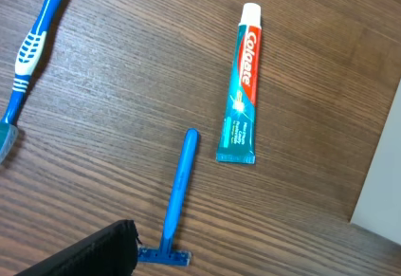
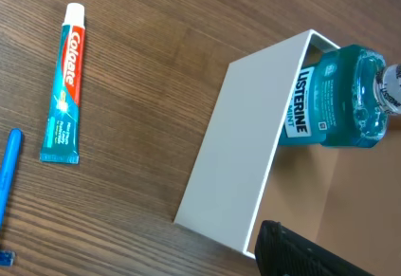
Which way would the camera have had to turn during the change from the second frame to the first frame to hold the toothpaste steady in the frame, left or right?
Right

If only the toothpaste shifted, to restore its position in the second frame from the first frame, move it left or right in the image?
Left

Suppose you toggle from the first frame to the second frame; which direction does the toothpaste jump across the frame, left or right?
Left

